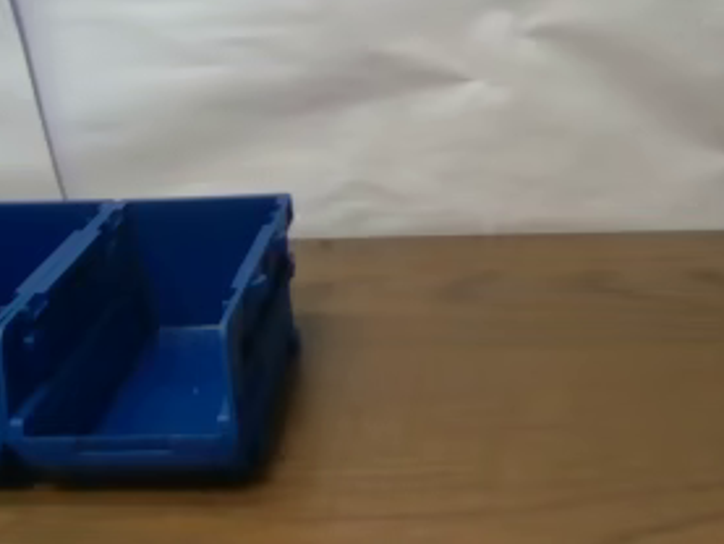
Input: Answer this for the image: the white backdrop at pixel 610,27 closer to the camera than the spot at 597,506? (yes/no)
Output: No
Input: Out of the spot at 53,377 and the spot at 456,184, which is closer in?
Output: It looks like the spot at 53,377 is nearer.
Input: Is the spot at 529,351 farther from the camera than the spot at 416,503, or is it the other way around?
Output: That's the spot at 529,351.
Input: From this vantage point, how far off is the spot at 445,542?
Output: It's about 13.2 inches away.
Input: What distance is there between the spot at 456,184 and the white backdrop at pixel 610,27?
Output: ~5.4 inches
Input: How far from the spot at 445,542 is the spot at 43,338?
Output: Approximately 7.7 inches.
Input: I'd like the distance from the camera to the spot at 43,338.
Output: The camera is 15.2 inches from the spot at 43,338.
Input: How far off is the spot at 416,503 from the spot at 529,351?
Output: About 5.4 inches, straight-line.
